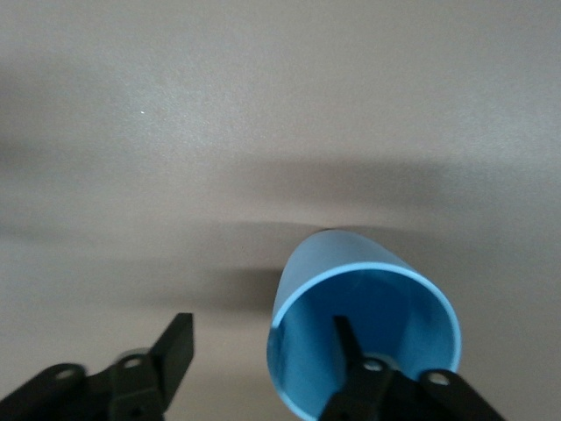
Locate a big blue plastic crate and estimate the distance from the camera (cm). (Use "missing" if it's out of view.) missing
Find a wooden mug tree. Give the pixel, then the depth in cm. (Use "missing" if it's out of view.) missing
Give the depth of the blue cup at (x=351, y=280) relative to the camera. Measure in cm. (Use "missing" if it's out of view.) Roughly 24.2 centimeters.
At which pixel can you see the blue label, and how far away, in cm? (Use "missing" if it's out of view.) missing
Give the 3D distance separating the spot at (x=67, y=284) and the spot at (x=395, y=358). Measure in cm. Roughly 22.7 centimeters.
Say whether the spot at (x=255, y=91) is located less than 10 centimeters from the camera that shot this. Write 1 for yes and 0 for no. 0
